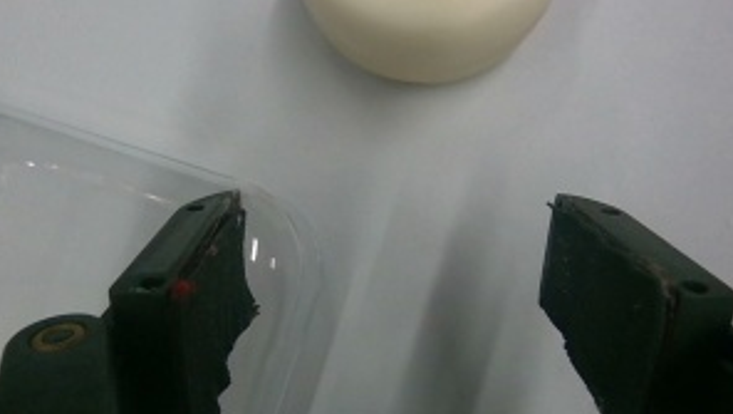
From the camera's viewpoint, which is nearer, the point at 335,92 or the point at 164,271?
the point at 164,271

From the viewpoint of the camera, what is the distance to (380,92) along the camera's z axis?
0.503 ft

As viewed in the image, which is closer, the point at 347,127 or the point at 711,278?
the point at 711,278

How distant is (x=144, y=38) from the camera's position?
0.17 metres

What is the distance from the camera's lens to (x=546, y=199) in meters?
0.14

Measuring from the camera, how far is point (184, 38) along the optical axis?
0.535 ft

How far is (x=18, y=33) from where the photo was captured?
0.559ft

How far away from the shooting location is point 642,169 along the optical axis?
5.58 inches

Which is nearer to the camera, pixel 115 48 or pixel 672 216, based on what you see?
pixel 672 216

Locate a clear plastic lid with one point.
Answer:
(55, 291)

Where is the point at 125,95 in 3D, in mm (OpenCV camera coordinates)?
(-75, -34, 163)

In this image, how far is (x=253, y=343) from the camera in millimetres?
149

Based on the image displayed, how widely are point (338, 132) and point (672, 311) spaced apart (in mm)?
102

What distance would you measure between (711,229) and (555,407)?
0.06 meters

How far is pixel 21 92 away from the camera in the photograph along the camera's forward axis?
0.17m

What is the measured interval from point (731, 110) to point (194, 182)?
0.15 meters

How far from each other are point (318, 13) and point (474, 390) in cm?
10.3

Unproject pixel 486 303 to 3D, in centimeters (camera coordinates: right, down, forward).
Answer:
(3.1, 2.6, 14.3)
